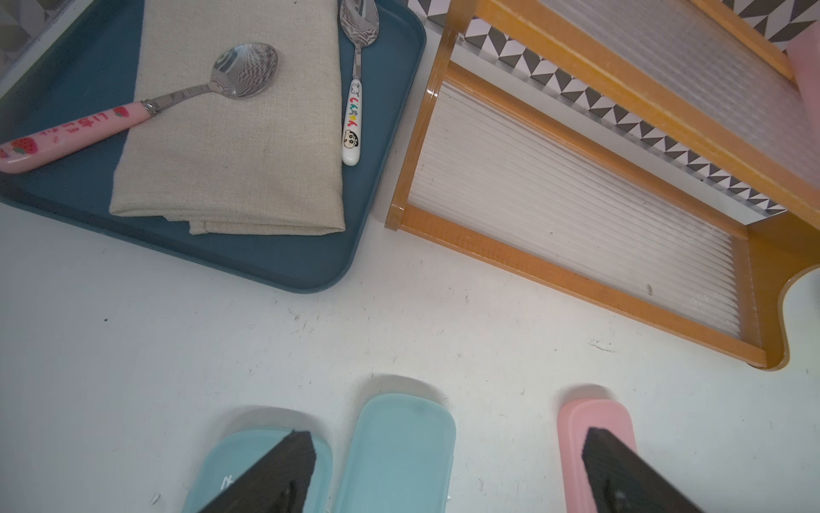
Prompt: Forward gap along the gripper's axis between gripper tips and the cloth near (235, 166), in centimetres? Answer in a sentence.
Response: Along the tool axis, the cloth near (235, 166) sits beyond the tool tip by 17.3 cm.

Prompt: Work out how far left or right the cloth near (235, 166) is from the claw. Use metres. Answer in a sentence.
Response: The arm's lateral step to align the jaws with the cloth near (235, 166) is 0.156 m to the left.

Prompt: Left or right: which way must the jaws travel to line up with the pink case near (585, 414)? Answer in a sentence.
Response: In the photo, the pink case near (585, 414) is found to the right of the gripper.

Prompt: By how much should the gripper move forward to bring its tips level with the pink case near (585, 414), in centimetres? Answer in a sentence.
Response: Depth-wise, along the approach, the pink case near (585, 414) lies in front of the fingers by 13.3 cm.

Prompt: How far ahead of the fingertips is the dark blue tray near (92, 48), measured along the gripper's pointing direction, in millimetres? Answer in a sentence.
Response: Moving straight along its axis, the tool tip reaches the level of the dark blue tray near (92, 48) after 223 mm.

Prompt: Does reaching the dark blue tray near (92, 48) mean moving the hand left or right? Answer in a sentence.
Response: Measured against the claw, the dark blue tray near (92, 48) lies left.

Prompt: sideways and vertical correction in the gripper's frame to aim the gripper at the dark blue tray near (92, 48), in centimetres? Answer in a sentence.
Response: In the gripper's frame, pointing the fingers straight at the dark blue tray near (92, 48) calls for a shift of 27.6 cm to the left and 13.5 cm up.

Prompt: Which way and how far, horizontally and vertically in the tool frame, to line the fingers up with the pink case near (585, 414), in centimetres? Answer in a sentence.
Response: The alignment correction needed for the pink case near (585, 414) in the end effector's frame is 14.7 cm to the right and 15.3 cm down.

